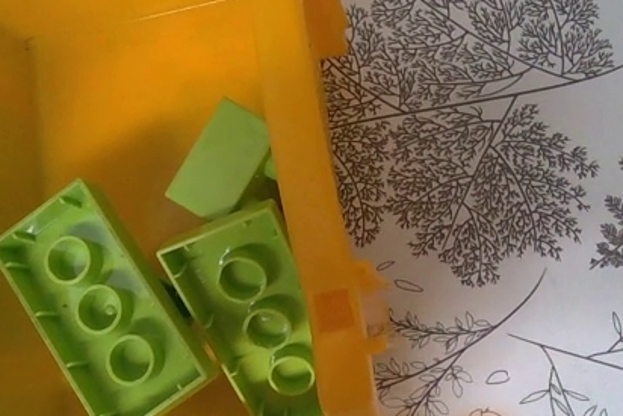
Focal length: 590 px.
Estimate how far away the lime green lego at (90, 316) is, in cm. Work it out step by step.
Physical span ≈ 3.3 cm
Endpoints: (47, 344), (157, 274)
Apparent span = sqrt((157 - 47)^2 + (344 - 274)^2) = 130 px
Depth = focal length * physical span / apparent span = 590 * 3.3 / 130 = 15.0 cm
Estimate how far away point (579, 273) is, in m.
0.178
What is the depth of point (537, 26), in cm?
18.3
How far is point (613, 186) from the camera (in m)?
0.178
